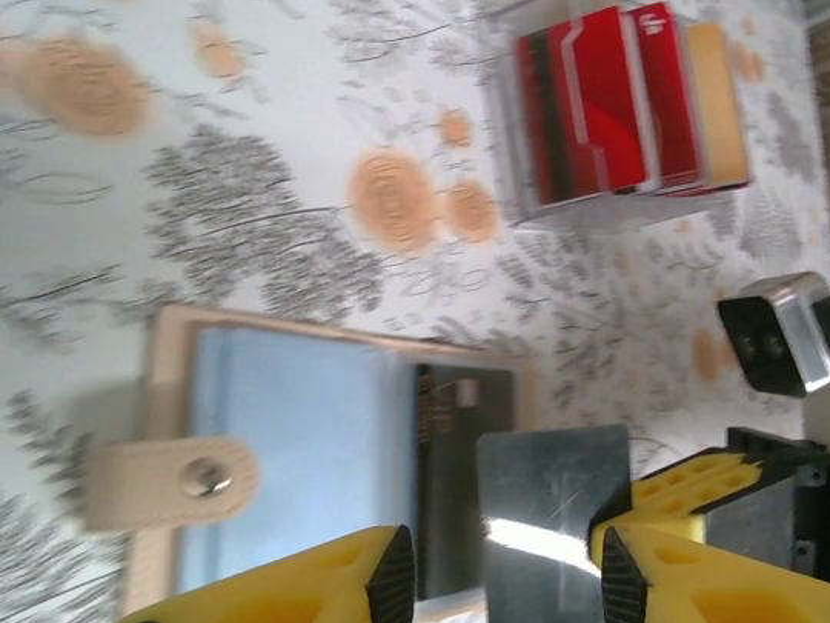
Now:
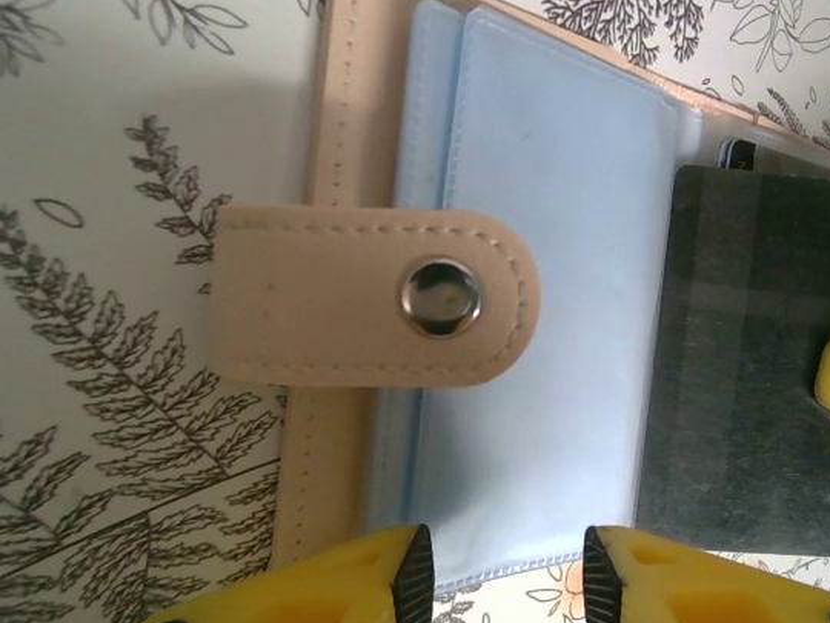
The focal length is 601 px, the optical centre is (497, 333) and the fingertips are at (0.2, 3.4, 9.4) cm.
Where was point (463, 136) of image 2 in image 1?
[232, 391]
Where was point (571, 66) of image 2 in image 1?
[300, 345]
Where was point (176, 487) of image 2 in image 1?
[24, 602]
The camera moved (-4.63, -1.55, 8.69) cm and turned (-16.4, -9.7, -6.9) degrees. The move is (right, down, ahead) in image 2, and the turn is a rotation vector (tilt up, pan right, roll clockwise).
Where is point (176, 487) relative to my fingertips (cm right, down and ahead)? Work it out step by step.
Same point in image 1: (24, 602)
Lens distortion: small
Without the rotation = (24, 602) rotated by (16.4, 9.7, 6.9) degrees = (180, 355)
Disparity in y = 355 - 487 = -132 px
Pixels from centre = 355 - 333 = 22 px
Depth = (focal length · move down - pixels from centre · move ahead) / disparity = (601 · (-1.55) - 22 · 8.69) / (-132) = (-931.55 - 191.18) / (-132) = -1122.73 / (-132) = 8.5 cm
Right of the camera = (x - centre x) · depth / focal length = (176 - 497) · 8.5 / 601 = -4.5 cm
Down from the camera = (y - centre y) · depth / focal length = (487 - 333) · 8.5 / 601 = 2.2 cm
From the fingertips = (right, down, depth) - fingertips = (-4.5, 2.2, 8.5) - (0.2, 3.4, 9.4) = (-4.7, -1.2, -0.9) cm
Between the fingers? maybe
